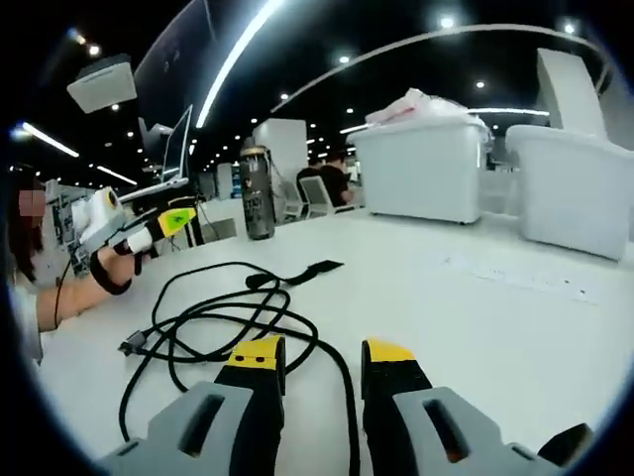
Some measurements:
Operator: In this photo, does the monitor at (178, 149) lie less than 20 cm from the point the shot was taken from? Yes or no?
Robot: No.
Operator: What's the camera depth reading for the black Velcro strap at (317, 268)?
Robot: ~28.7 cm.
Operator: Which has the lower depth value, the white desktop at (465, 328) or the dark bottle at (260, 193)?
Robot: The white desktop.
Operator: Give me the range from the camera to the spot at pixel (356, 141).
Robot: ~61.3 cm.
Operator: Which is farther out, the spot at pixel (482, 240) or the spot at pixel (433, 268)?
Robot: The spot at pixel (482, 240).
